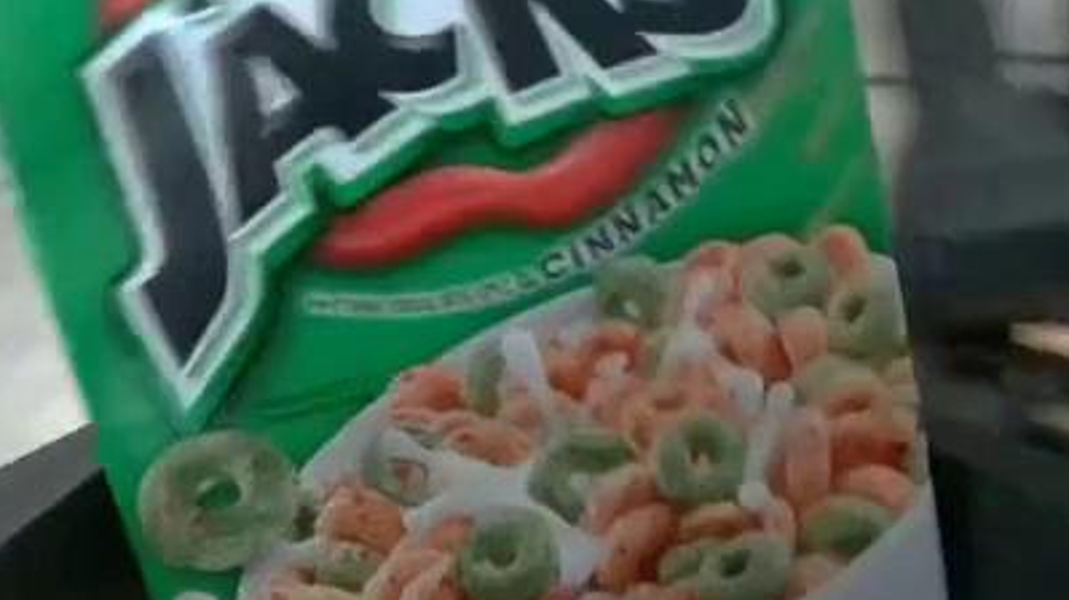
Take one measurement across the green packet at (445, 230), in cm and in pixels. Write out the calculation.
Actual size ≈ 7.0 cm
Opposite edges: (48, 293), (874, 163)
Apparent size = √((874 − 48)² + (293 − 163)²) = 836 px
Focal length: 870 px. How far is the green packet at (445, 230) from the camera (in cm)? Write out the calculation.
Distance from the camera = focal length × actual size ÷ apparent size = 870 × 7.0 ÷ 836 = 7.3 cm
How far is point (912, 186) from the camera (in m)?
0.32
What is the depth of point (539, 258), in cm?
7.3
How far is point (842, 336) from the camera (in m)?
0.07
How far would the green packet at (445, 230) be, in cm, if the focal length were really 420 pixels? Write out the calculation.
Distance from the camera = focal length × actual size ÷ apparent size = 420 × 7.0 ÷ 836 = 3.5 cm
